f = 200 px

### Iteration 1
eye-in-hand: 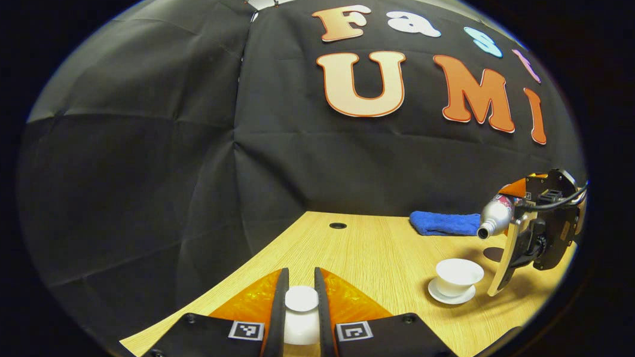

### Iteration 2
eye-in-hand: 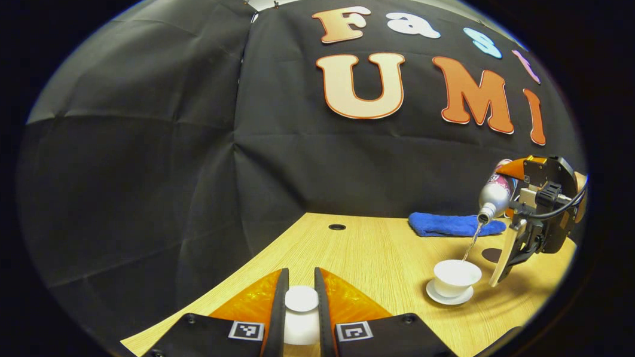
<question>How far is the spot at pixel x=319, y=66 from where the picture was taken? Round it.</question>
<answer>62 centimeters.</answer>
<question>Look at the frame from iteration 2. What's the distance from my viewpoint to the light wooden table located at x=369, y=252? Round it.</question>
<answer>41 centimeters.</answer>
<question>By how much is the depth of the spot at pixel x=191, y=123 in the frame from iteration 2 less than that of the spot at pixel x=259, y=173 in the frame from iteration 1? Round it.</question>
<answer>25 centimeters.</answer>
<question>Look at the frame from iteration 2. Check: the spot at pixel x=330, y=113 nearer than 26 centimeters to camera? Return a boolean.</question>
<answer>False</answer>
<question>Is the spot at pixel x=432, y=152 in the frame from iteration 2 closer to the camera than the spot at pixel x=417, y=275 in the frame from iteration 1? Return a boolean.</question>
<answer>False</answer>
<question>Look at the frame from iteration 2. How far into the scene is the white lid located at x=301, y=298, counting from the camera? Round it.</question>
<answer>9 centimeters.</answer>
